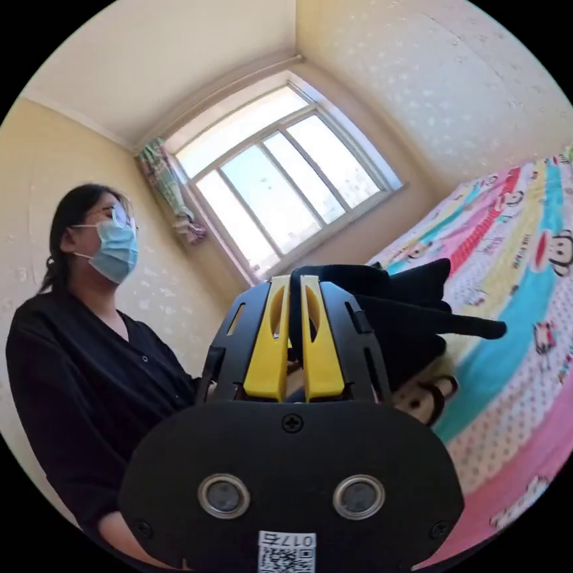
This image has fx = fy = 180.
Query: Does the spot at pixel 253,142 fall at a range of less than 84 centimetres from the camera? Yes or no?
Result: no
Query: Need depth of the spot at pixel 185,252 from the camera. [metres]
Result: 1.753 metres
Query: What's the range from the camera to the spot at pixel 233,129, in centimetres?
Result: 179.4 centimetres
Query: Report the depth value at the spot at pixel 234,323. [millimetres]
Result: 86 millimetres
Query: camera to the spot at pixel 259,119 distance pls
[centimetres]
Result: 174.8 centimetres
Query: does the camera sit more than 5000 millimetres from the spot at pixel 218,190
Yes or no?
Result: no
